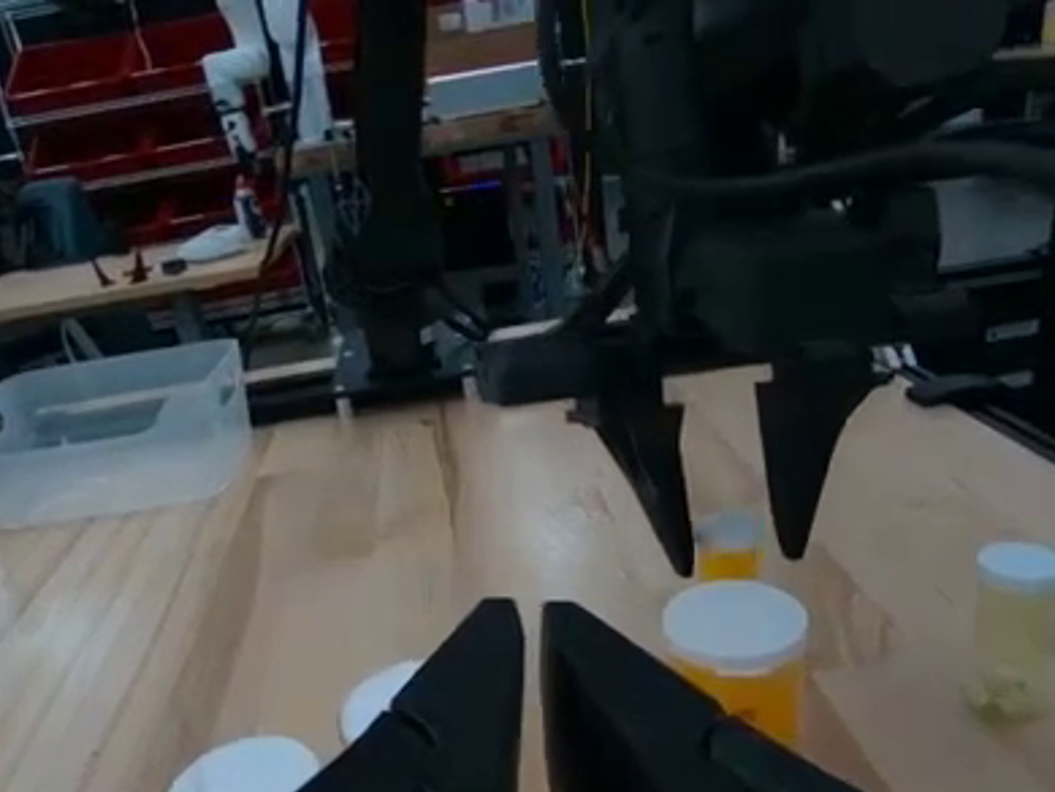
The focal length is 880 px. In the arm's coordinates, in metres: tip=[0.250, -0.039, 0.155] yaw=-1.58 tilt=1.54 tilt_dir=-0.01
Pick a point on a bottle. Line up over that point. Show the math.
Bottle: pixel (733, 551)
Spot straight below the gripper: below the picture
Gap right in the picture ≈ 0.084 m
Gap up in the picture ≈ 0.221 m
Picture right, in the arm's axes = (cos(yaw), sin(yaw)) = (cos(-1.58), sin(-1.58)) = (-0.009, -1.000)
Picture up, in the arm's axes = (-sin(yaw), cos(yaw)) = (1.000, -0.009)
Move = gap right × picture right + gap up × picture up = 0.084 × (-0.009, -1.000) + 0.221 × (1.000, -0.009) = (0.220, -0.086) m
Goal = tip + move = (0.250, -0.039) + (0.220, -0.086) = (0.470, -0.125) m
Length of the move = √(0.220² + (-0.086)²) = 0.236 m
Already lined up (within 0.02 m)? 0.236 ≥ 0.02, so no
